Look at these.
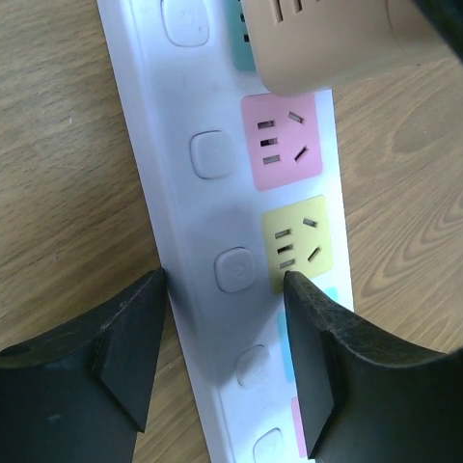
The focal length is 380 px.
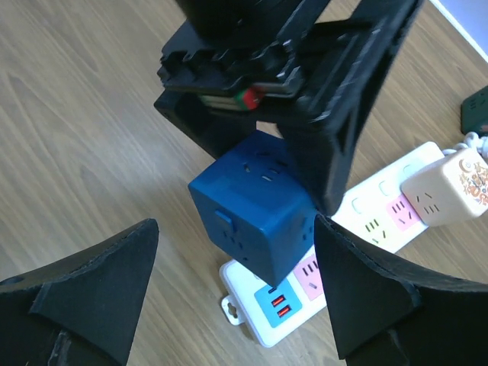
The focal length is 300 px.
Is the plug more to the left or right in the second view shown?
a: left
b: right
b
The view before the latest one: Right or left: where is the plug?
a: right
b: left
a
